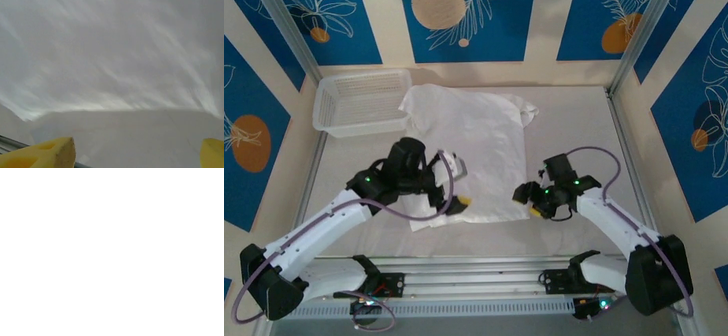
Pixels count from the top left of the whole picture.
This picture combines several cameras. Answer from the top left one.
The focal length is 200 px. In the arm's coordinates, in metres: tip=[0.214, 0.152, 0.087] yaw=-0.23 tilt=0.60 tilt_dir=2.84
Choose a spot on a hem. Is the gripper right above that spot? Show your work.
Hem: pixel (126, 107)
Where the gripper would land: (192, 88)
Gap right in the picture: about -0.063 m
Gap up in the picture: about -0.042 m
Picture right, in the arm's axes = (cos(yaw), sin(yaw)) = (cos(-0.23), sin(-0.23)) = (0.974, -0.228)
Picture up, in the arm's axes = (-sin(yaw), cos(yaw)) = (0.228, 0.974)
Move = gap right * picture right + gap up * picture up = -0.063 * (0.974, -0.228) + (-0.042) * (0.228, 0.974) = (-0.071, -0.027) m
New position = tip + move = (0.214, 0.152) + (-0.071, -0.027) = (0.143, 0.125) m
Distance to move = sqrt((-0.071)^2 + (-0.027)^2) = 0.076 m
Lined up (within 0.02 m)? 0.076 >= 0.02, so no
